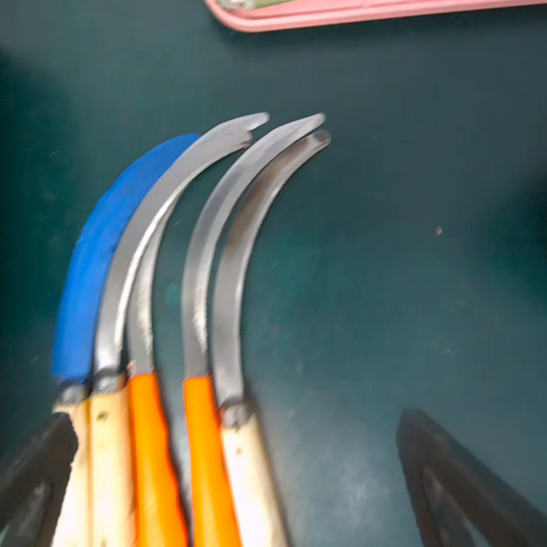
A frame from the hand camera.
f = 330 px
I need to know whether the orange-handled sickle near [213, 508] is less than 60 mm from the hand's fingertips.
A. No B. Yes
A
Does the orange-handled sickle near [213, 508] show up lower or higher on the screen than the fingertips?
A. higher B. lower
B
